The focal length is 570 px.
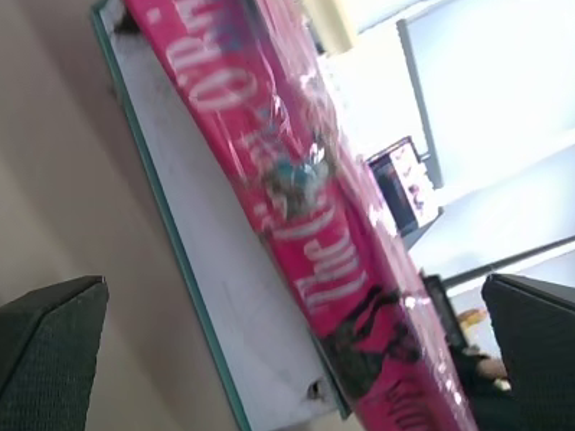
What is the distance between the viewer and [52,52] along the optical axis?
15.9 centimetres

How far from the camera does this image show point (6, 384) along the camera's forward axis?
0.06m

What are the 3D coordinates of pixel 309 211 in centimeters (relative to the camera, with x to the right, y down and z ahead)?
(0.5, -0.1, 14.3)

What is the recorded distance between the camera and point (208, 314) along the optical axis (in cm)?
17.4

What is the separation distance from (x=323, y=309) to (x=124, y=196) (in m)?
0.07

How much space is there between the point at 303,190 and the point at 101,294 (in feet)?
0.20

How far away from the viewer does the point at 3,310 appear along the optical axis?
76mm

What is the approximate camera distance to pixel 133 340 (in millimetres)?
136

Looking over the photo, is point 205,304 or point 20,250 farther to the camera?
point 205,304

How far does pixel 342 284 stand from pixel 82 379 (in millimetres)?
79

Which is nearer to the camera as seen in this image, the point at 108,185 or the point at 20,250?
the point at 20,250

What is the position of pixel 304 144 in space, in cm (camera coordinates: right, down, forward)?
(0.4, -1.7, 14.0)

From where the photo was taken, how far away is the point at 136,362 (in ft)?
0.44

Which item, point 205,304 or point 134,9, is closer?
point 134,9

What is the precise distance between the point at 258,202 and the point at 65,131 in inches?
2.12

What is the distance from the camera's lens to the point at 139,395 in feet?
0.42

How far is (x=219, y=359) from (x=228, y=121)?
77 millimetres

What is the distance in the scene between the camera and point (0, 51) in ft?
0.44

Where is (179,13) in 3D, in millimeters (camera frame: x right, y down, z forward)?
(-24, -44, 126)

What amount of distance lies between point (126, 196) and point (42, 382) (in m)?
0.10

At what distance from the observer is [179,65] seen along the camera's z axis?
0.13 meters
